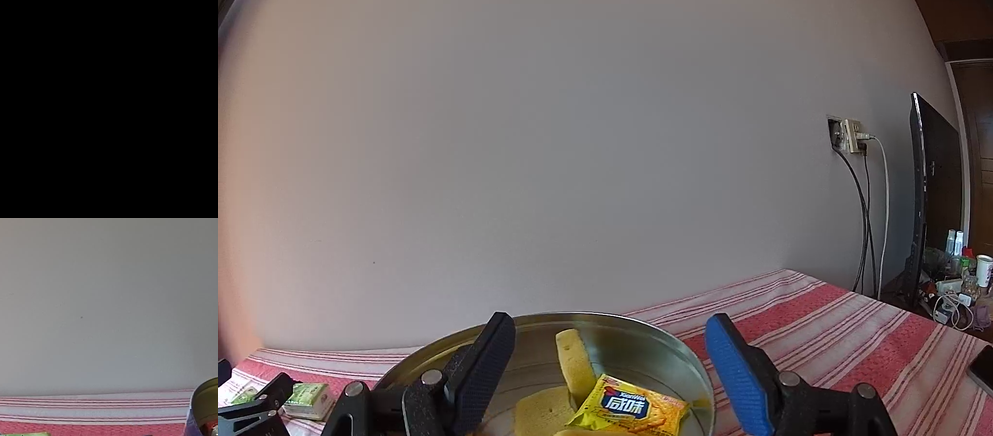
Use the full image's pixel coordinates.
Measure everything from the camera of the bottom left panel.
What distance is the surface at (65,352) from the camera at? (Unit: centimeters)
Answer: approximately 35.8 centimeters
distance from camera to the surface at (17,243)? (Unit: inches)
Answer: approximately 12.5 inches
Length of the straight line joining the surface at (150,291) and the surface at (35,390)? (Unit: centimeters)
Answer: approximately 26.9 centimeters
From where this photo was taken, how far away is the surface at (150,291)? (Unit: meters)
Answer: approximately 0.352 meters
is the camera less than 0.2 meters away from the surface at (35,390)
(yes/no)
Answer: no
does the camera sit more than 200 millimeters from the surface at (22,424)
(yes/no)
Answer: yes
